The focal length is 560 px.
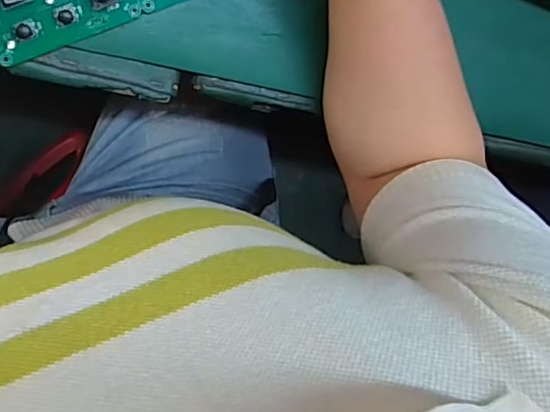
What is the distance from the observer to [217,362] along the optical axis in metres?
0.229

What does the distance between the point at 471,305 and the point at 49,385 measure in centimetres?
16.4

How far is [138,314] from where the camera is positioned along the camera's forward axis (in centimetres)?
24.4

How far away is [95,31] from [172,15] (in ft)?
0.183

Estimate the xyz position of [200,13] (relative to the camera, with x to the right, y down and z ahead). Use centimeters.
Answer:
(-5.3, -13.7, 37.9)

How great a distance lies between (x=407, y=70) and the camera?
354 mm

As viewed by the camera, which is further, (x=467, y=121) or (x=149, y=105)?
(x=149, y=105)

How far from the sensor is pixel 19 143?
0.974 meters

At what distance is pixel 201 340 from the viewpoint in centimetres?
23.5

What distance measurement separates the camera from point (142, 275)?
0.259m

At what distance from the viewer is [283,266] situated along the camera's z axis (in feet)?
0.875

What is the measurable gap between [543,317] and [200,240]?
138mm

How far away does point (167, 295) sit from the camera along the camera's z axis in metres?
0.251

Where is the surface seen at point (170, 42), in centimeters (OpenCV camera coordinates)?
(-7.5, -11.6, 38.1)

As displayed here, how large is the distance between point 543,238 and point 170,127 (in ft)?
1.268

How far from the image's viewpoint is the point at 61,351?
232 mm

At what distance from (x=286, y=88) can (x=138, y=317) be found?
22.4 centimetres

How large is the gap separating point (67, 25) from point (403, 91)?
0.729 feet

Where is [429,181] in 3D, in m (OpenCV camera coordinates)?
(0.089, -0.018, 0.353)

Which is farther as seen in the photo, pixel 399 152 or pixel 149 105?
pixel 149 105
